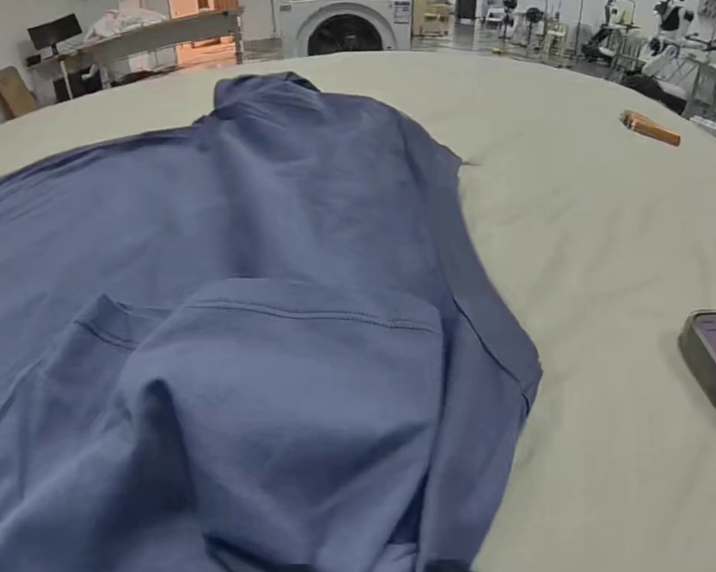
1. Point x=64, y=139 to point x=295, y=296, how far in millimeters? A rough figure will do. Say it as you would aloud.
Six hundred fifty-three millimetres
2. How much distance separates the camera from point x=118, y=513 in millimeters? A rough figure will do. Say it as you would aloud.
One hundred thirteen millimetres
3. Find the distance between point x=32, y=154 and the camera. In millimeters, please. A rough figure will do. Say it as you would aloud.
Five hundred thirty-nine millimetres
